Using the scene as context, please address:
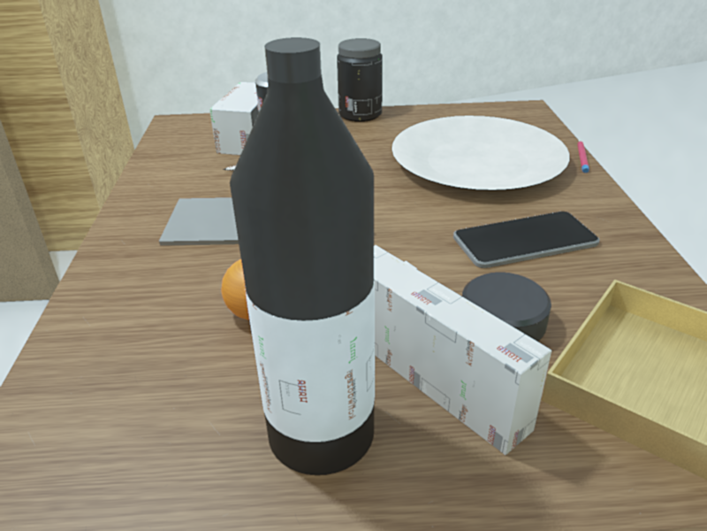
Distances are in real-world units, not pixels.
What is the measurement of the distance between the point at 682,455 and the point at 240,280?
0.401 m

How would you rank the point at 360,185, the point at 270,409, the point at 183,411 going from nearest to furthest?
1. the point at 360,185
2. the point at 270,409
3. the point at 183,411

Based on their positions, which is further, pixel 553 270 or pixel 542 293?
pixel 553 270

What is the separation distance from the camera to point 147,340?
602 mm

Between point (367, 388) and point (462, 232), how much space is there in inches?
13.46

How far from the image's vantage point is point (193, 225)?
768 millimetres

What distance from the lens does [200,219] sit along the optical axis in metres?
0.778

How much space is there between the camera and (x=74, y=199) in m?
2.139

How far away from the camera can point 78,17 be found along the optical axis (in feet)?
6.749

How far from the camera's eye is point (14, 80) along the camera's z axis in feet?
6.219

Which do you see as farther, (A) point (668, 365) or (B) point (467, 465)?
(A) point (668, 365)

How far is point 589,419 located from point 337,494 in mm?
217

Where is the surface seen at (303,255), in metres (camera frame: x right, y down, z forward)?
(-0.029, -0.006, 0.353)

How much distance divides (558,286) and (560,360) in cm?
15.7

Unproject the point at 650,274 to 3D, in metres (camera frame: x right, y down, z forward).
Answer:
(0.328, 0.010, 0.674)

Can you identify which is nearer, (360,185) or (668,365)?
(360,185)

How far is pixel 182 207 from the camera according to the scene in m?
0.805

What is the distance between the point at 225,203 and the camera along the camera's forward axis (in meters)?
0.813

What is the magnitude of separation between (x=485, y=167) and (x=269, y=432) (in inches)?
22.04

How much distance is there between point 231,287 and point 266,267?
236 millimetres

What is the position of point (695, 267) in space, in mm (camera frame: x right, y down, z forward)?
(1176, 8, 2096)

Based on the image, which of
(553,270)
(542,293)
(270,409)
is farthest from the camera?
(553,270)

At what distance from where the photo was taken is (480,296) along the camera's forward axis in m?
0.591
